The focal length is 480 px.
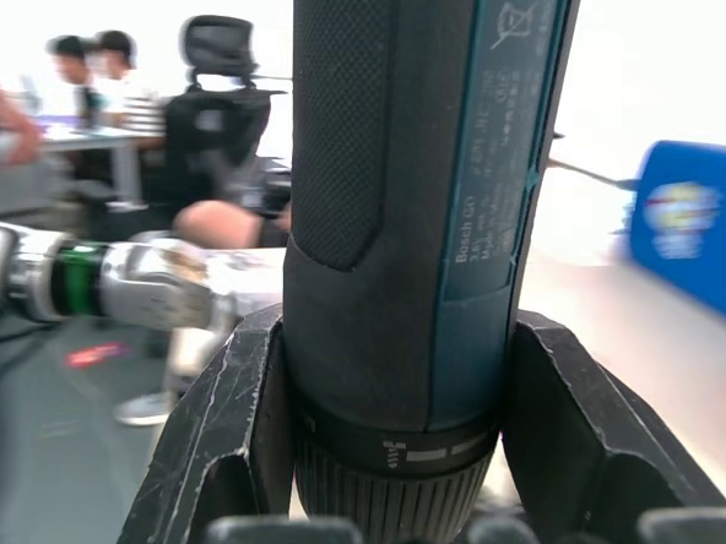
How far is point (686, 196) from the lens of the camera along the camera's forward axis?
63.2 centimetres

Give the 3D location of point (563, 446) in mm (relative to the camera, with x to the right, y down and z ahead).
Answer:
(26, 23, 63)

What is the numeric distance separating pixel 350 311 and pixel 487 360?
22 millimetres

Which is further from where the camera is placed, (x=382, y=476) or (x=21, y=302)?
(x=21, y=302)

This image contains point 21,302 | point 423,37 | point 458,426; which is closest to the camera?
point 423,37

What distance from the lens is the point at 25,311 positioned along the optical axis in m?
0.318

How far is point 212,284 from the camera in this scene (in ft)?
1.068

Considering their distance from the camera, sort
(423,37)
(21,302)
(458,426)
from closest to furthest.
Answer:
(423,37) < (458,426) < (21,302)

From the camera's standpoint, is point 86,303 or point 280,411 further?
point 86,303

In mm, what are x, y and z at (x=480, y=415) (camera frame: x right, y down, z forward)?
(18, 22, 74)

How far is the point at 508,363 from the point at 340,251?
0.034 meters

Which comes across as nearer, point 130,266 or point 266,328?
point 266,328

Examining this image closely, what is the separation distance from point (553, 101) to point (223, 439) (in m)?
0.058

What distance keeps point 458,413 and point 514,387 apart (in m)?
0.013

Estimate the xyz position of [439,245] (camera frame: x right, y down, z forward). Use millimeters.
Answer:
(9, -3, 58)

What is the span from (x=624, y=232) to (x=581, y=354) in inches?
30.93

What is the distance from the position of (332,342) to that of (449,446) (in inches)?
0.97

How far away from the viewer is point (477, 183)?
0.186 feet

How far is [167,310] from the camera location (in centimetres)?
31.9

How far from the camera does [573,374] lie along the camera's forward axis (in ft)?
0.214

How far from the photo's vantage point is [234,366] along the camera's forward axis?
0.068 meters

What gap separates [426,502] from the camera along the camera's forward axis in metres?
0.077

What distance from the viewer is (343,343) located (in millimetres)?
66
